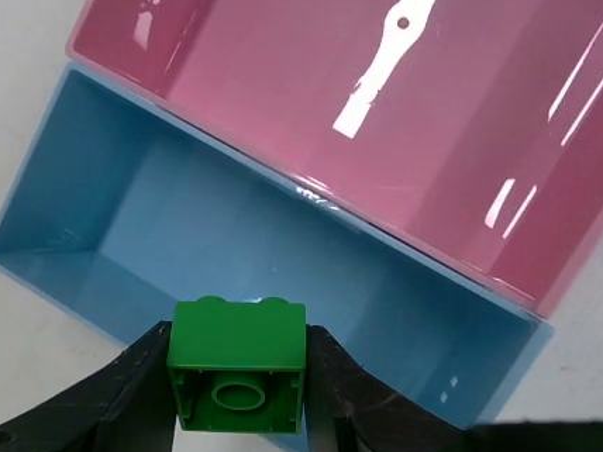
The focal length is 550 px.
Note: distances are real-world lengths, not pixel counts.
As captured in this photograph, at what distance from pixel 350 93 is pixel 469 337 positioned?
0.11 metres

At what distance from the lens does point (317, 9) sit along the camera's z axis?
232 millimetres

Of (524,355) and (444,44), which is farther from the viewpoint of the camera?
(444,44)

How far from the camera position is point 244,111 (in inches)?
9.28

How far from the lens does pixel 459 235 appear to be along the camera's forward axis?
0.22 metres

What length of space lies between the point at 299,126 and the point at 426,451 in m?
0.18

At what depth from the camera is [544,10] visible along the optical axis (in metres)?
0.22

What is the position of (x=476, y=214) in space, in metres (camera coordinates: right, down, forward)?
(0.069, -0.004, 0.223)

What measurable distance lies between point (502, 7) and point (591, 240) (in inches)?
3.74

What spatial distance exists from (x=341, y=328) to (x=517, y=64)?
123 mm

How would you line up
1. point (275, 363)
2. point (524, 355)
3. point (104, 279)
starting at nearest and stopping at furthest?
point (275, 363), point (524, 355), point (104, 279)

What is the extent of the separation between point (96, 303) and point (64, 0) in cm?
14.6

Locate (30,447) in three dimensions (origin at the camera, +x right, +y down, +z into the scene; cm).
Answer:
(-3.4, 2.8, 6.5)

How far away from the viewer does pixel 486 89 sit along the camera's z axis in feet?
0.73

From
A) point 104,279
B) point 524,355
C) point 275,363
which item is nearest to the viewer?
point 275,363

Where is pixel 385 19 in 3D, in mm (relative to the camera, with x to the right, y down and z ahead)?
(33, -81, 228)

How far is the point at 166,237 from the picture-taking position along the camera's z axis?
240 mm

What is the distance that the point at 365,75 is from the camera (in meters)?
0.23

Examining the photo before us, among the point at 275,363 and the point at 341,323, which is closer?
the point at 275,363

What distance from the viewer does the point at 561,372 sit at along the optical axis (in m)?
0.22

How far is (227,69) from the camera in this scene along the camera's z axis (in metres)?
0.24

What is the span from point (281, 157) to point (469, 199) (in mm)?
78

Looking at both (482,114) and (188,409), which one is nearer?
(188,409)
